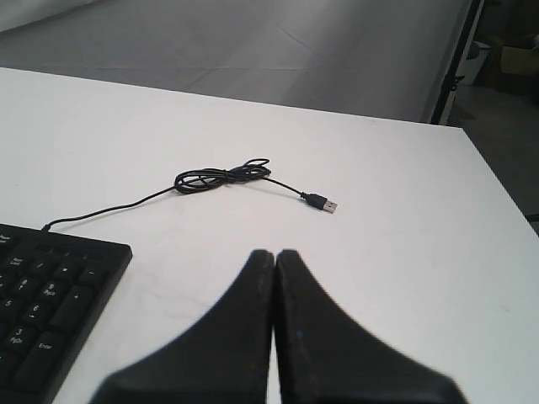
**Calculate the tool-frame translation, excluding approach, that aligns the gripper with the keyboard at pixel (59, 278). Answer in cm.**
14.4 left and 8.7 down

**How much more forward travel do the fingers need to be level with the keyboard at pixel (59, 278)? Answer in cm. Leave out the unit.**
14.9

